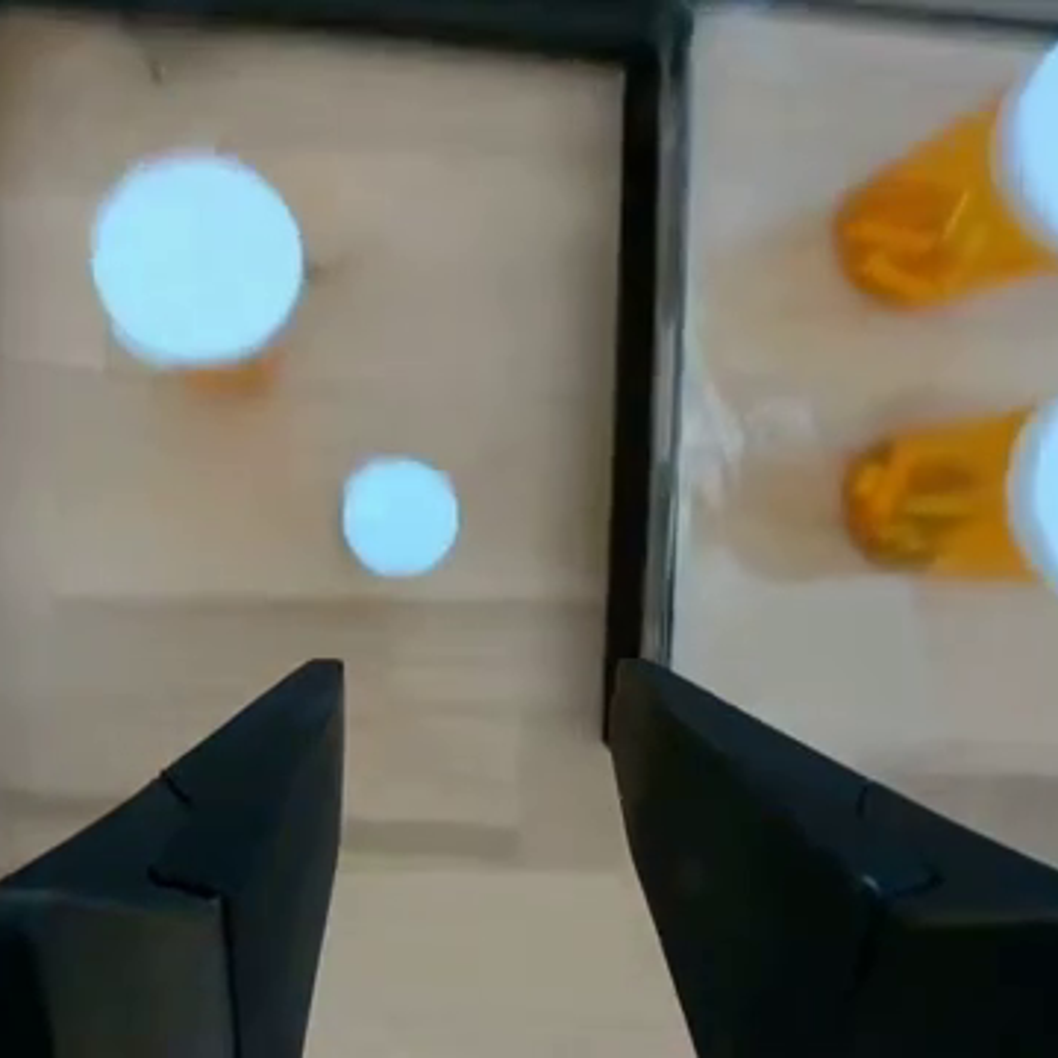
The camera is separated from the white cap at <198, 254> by 20.5 centimetres.
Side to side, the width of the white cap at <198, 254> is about 4.5 centimetres.
